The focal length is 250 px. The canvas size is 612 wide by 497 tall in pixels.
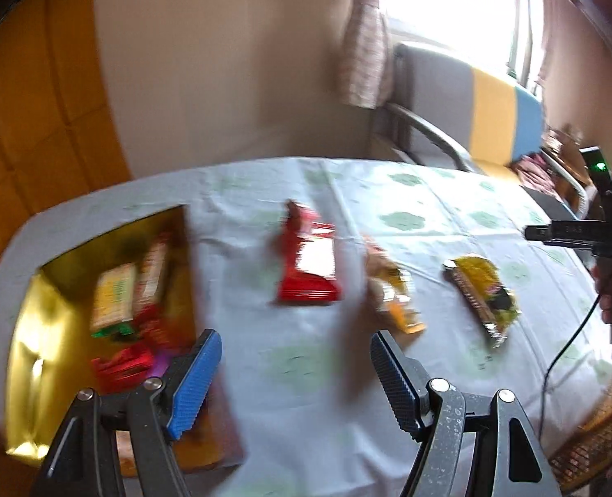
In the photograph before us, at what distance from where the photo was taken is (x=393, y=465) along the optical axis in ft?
0.430

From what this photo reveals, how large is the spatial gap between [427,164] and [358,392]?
1015mm

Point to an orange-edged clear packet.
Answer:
[396, 303]

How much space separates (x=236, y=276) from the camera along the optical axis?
0.262 metres

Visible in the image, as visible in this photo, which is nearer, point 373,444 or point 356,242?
point 373,444

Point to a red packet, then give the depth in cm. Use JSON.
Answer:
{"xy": [310, 265], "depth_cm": 25.6}

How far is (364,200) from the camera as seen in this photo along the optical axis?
36.9 centimetres

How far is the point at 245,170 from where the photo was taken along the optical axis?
0.431 meters

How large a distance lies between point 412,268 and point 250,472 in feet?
0.863

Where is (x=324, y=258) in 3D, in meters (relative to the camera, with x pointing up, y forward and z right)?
(-0.010, 0.269, 0.019)

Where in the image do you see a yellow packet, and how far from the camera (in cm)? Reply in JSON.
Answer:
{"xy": [482, 295], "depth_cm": 22.8}

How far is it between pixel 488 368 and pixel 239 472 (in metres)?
0.246

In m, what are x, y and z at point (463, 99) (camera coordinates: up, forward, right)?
(0.730, 0.882, 0.761)

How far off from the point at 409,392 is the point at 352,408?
0.130 m

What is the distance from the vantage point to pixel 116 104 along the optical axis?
0.908 m

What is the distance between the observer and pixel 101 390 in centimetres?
14.8

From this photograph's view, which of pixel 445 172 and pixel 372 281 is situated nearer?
pixel 372 281

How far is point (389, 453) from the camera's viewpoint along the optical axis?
139 millimetres

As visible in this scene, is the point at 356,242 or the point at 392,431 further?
the point at 356,242

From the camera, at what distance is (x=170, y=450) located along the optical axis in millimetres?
42
